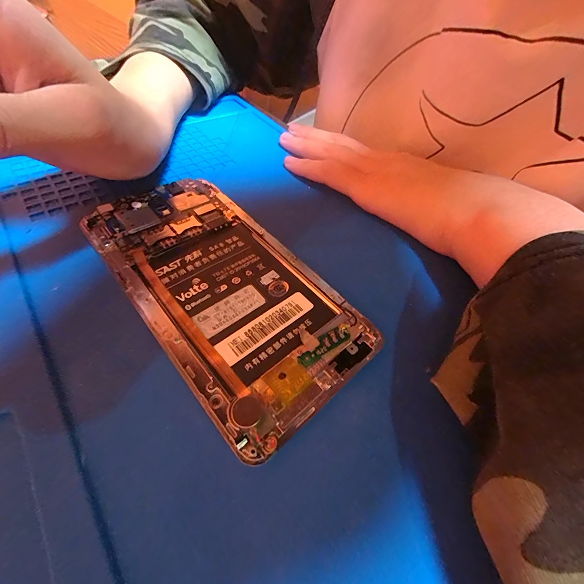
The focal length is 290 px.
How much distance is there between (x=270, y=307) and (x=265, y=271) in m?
0.021

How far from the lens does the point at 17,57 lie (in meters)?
0.090

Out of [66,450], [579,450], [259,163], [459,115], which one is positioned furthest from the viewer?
[259,163]

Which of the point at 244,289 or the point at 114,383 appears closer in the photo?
the point at 114,383

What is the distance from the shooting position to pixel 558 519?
6.2 cm

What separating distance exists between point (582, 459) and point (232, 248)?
13.5 centimetres

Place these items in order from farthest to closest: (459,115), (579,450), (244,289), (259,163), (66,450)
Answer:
(259,163)
(459,115)
(244,289)
(66,450)
(579,450)

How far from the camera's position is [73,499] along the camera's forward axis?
8.0 centimetres

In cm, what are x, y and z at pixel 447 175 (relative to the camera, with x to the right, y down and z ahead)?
(8.3, -6.2, 15.2)

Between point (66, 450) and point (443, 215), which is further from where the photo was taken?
point (443, 215)

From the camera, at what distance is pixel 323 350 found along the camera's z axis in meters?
0.108

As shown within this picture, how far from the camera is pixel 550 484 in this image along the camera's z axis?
0.212ft

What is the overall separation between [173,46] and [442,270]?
0.761ft

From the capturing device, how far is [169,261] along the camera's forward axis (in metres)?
0.131

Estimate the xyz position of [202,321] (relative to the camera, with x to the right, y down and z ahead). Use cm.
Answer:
(-3.5, 1.2, 11.4)

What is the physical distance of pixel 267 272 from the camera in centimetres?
13.3

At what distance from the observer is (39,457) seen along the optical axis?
8.5cm

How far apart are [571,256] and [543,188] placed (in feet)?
0.260

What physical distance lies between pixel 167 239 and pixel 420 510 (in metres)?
0.141

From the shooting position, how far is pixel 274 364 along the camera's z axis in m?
0.105

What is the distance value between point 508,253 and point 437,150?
112mm

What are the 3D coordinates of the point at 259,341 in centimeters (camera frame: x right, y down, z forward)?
(-1.3, 1.9, 11.1)

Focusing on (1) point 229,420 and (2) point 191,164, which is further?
(2) point 191,164
